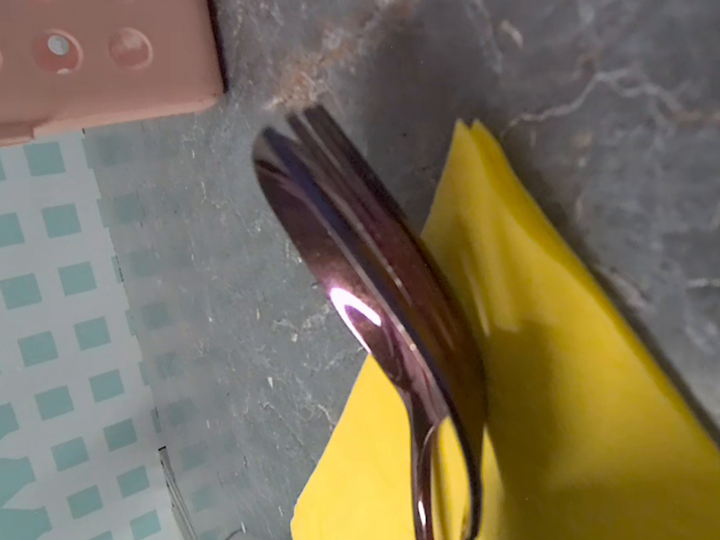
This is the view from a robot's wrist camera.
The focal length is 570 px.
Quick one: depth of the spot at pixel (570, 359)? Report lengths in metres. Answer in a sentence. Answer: Relative to the camera, the spot at pixel (570, 359) sits at a depth of 0.070 metres.
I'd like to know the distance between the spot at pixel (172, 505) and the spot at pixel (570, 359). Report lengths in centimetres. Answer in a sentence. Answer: The spot at pixel (570, 359) lies at a distance from the spot at pixel (172, 505) of about 79.2 centimetres.
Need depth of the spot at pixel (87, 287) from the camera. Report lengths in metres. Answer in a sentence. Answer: The range from the camera to the spot at pixel (87, 287) is 0.687 metres.
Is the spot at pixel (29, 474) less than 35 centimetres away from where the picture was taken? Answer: No.
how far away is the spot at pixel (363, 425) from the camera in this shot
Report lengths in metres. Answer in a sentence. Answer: Measured from the camera, the spot at pixel (363, 425) is 0.139 metres away.
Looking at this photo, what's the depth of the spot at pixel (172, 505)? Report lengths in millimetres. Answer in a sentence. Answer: From the viewpoint of this photo, the spot at pixel (172, 505) is 770 millimetres away.
